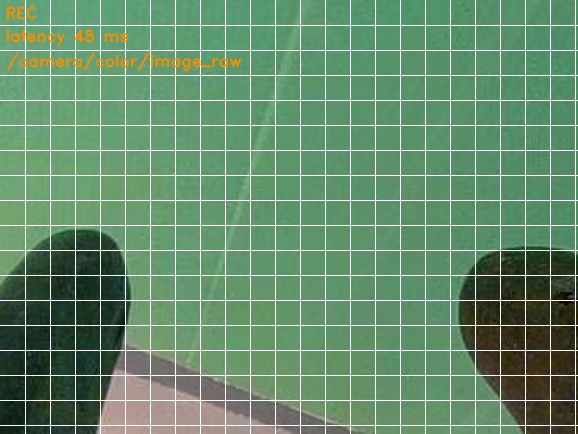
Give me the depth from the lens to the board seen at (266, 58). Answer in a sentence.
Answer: The board seen at (266, 58) is at a depth of 172 millimetres.
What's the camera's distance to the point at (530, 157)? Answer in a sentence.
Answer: Along the camera's viewing axis, the point at (530, 157) is 171 millimetres out.
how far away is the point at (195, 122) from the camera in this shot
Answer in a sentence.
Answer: The point at (195, 122) lies at roughly 192 millimetres from the camera.
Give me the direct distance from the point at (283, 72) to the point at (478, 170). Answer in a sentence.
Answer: A straight line from the point at (283, 72) to the point at (478, 170) would be 55 millimetres long.
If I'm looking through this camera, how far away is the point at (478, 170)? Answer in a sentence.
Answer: The camera sees the point at (478, 170) at a depth of 178 millimetres.
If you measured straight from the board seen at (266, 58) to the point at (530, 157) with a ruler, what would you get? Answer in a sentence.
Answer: The estimated distance from the point at (530, 157) to the board seen at (266, 58) is 68 millimetres.
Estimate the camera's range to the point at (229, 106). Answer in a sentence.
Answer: From the lens, the point at (229, 106) is about 185 millimetres away.
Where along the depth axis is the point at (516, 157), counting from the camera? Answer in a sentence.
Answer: The distance from the camera to the point at (516, 157) is 172 millimetres.
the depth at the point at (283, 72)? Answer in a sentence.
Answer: The point at (283, 72) lies at roughly 173 millimetres from the camera.
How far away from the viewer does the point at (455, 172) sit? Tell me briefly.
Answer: The depth of the point at (455, 172) is 181 millimetres.
